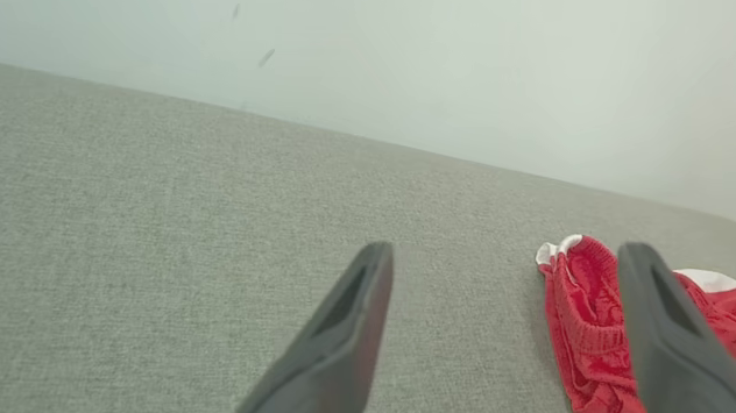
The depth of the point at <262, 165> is 37 cm.
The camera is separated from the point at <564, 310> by 30 cm.
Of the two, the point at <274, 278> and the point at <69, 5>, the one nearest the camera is the point at <274, 278>.
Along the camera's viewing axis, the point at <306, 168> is 39 cm out.
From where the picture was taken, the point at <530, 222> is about 41 cm away.
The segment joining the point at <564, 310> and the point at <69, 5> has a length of 45 cm.
